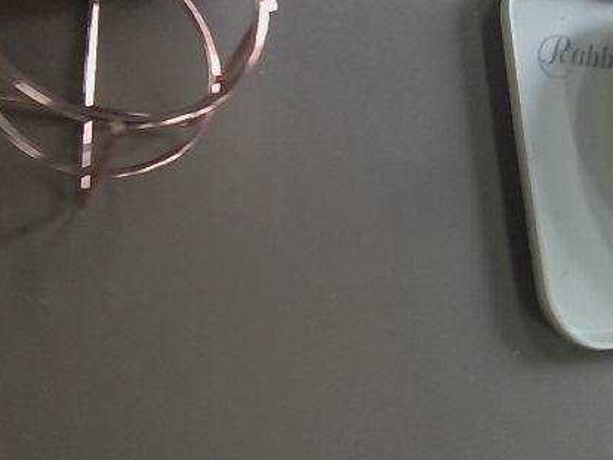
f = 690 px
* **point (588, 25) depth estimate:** 16.5 inches.
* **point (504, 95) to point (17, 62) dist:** 10.0 inches.
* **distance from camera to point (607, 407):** 15.3 inches.
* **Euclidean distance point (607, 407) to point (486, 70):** 7.8 inches.
